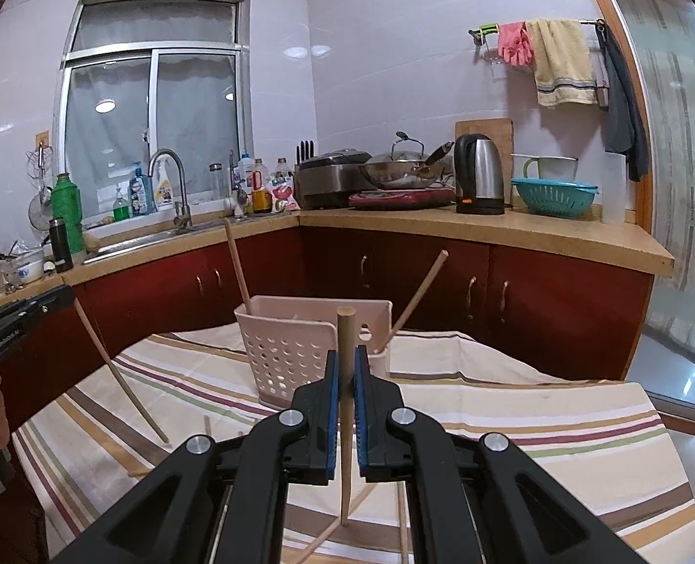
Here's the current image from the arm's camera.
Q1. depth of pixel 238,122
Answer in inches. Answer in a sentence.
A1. Pixel 238,122 is at a depth of 59.7 in.

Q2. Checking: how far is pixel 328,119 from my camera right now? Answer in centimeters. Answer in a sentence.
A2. Along the camera's viewing axis, pixel 328,119 is 162.8 cm out.

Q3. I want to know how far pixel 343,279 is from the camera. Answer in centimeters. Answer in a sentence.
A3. The distance from the camera to pixel 343,279 is 100.3 cm.

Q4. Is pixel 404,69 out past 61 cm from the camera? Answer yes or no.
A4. Yes

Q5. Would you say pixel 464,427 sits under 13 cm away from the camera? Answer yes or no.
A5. No

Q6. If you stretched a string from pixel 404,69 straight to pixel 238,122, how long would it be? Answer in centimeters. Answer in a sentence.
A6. The real-world distance between pixel 404,69 and pixel 238,122 is approximately 99.8 cm.

